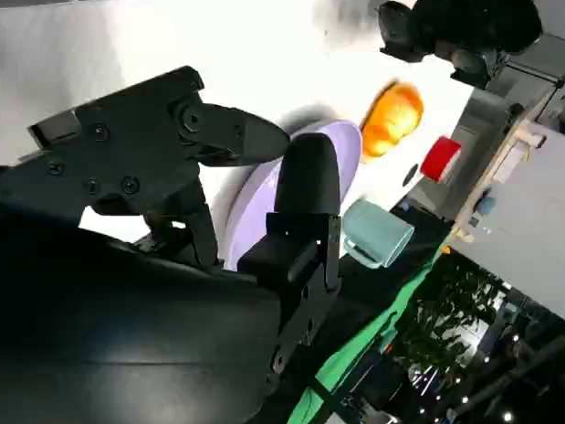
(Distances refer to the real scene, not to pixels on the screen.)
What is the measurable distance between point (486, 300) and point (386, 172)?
4236mm

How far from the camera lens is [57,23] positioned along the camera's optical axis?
141 millimetres

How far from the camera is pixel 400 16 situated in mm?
262

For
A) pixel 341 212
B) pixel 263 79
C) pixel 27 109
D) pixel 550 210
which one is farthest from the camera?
pixel 550 210

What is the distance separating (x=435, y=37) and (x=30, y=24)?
241 mm

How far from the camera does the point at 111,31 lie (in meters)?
0.158

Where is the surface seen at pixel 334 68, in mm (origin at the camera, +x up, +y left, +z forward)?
(127, -46, 316)

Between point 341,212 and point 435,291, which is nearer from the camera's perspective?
point 341,212

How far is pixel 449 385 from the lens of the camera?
465.9cm

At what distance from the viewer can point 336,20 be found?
283mm

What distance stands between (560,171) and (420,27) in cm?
238.8

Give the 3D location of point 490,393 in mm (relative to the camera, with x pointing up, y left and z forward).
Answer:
(-2282, -2614, 4396)

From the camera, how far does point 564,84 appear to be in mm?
2005

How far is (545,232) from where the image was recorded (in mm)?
2280

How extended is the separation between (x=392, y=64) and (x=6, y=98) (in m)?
0.365

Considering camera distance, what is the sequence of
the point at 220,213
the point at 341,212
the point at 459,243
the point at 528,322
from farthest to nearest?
the point at 528,322, the point at 459,243, the point at 341,212, the point at 220,213

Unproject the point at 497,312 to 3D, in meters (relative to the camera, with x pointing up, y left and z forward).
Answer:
(-1.215, -2.589, 4.223)

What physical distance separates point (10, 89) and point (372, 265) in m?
0.509

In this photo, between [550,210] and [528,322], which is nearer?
[550,210]

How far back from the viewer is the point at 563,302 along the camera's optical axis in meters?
2.416

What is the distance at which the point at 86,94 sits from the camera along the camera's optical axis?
16.4cm

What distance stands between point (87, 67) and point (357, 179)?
0.415 metres

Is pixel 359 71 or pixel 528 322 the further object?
pixel 528 322
